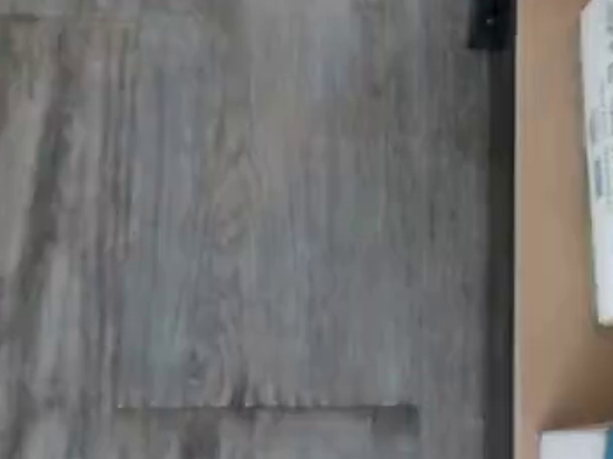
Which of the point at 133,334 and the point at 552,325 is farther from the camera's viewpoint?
the point at 133,334

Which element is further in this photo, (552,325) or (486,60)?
(486,60)

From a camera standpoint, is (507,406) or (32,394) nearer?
(507,406)

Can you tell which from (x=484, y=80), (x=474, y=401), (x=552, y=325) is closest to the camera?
(x=552, y=325)

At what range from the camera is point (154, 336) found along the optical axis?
1.561ft

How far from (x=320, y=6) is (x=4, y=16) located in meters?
0.145

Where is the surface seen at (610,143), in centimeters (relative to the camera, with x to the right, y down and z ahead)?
(10.8, -3.0, 36.9)

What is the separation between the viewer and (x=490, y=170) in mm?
493

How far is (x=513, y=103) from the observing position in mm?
431

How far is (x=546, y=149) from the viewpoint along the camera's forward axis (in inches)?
16.23

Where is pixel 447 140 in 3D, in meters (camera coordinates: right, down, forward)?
(0.066, -0.042, 0.496)

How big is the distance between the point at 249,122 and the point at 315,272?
0.077m

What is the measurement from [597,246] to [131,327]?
208mm

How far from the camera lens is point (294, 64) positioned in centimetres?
50.4

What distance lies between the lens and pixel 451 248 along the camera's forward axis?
0.484 m

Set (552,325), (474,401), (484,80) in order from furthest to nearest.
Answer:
(484,80), (474,401), (552,325)

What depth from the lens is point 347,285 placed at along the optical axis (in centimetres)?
48.1

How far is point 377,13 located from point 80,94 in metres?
0.143

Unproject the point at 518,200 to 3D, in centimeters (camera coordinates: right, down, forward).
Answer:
(8.3, -1.1, 41.0)

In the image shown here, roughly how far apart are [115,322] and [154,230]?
44 millimetres

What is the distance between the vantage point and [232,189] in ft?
1.610

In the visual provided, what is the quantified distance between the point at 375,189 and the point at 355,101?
0.044 meters

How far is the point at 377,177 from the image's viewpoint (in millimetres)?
492
